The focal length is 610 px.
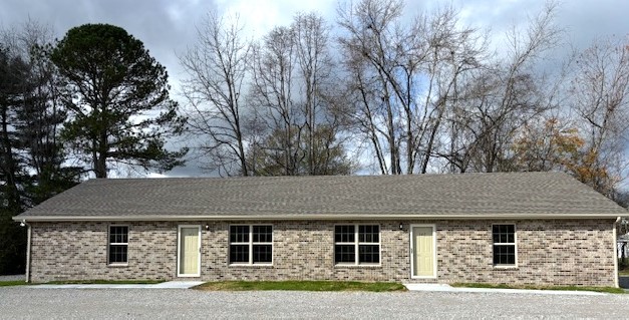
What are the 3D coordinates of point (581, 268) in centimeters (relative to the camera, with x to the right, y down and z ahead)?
(813, 330, 1864)

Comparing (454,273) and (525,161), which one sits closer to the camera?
(454,273)

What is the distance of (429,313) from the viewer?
1220cm

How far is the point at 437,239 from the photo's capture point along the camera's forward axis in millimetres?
19297

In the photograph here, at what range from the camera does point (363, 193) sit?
71.8 ft

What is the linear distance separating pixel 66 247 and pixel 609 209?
17.4m

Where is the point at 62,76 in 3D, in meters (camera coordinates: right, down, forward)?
(-13.01, -4.30, 31.61)

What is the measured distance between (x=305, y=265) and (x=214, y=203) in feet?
13.1

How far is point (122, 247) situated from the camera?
20469 mm

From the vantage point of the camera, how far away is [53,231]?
20594 mm

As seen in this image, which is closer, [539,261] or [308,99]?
[539,261]

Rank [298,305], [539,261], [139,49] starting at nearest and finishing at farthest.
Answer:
[298,305], [539,261], [139,49]

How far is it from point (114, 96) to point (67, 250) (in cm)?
1311

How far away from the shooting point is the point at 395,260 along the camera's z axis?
19.4 meters

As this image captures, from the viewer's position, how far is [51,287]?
18234 mm

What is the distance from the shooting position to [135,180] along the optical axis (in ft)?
82.9

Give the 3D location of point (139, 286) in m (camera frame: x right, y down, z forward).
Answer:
(-5.18, 3.75, 18.14)

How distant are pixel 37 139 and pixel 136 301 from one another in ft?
72.6

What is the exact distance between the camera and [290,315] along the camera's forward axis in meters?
12.0

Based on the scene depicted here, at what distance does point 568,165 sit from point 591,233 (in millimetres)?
18150

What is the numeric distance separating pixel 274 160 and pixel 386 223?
1840cm

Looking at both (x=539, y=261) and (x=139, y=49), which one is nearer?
(x=539, y=261)

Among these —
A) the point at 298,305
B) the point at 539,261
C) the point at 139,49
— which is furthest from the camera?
the point at 139,49
